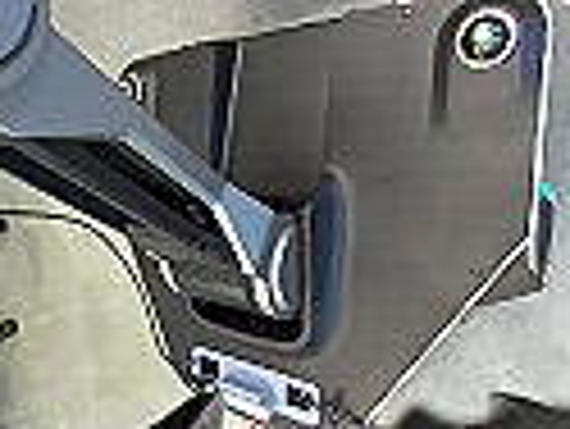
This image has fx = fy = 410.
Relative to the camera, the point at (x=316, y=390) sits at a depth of 50 centimetres.
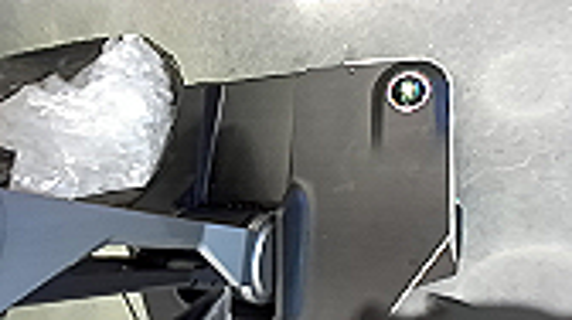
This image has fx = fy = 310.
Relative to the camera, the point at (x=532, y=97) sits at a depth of 59 centimetres.
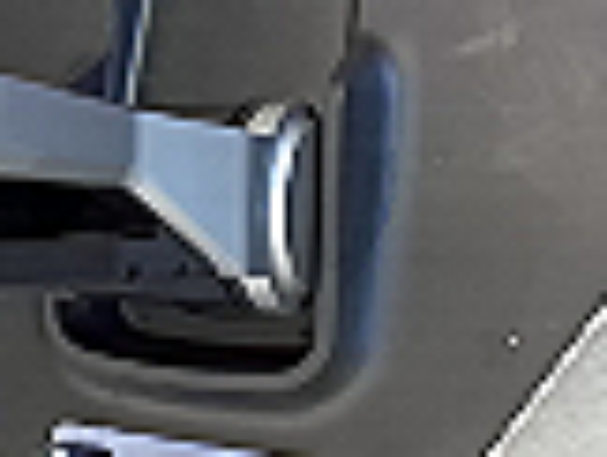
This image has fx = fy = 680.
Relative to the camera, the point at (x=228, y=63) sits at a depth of 50 centimetres.
